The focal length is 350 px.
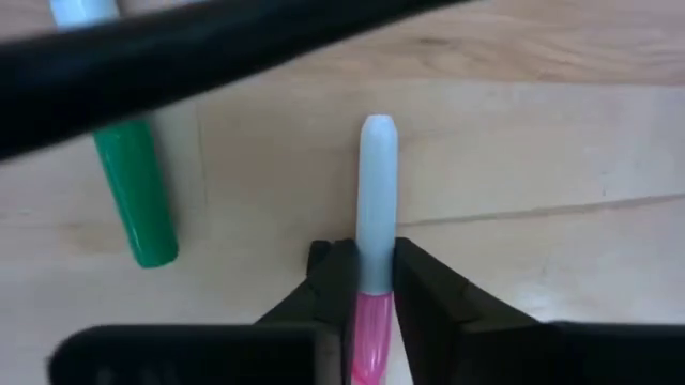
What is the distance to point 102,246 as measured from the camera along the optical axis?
8.3 centimetres

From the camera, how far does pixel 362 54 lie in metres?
0.087

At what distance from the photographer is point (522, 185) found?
11.2 centimetres

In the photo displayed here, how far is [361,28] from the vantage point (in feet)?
0.280

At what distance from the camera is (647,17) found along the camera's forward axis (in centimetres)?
10.7

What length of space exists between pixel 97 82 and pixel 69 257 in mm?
42

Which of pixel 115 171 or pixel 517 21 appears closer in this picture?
pixel 115 171

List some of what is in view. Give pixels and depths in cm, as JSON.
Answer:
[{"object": "table", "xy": [557, 139], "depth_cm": 11.1}, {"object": "pink marker", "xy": [368, 257], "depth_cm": 9.7}, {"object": "green marker", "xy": [136, 193], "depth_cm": 7.6}]

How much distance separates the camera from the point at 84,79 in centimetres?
6.8

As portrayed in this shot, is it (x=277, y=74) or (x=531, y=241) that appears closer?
(x=277, y=74)

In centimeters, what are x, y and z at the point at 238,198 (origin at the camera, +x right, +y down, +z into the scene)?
(-2.7, 0.1, 8.8)

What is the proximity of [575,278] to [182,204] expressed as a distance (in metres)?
0.139

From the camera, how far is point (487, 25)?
9.4 cm

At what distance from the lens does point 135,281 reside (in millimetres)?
87

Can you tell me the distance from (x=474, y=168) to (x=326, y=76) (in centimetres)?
5.2

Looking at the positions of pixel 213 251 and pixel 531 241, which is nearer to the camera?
pixel 213 251

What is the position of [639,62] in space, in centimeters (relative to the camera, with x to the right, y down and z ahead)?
(9.6, -4.3, 11.1)

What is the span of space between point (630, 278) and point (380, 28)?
14.3 cm
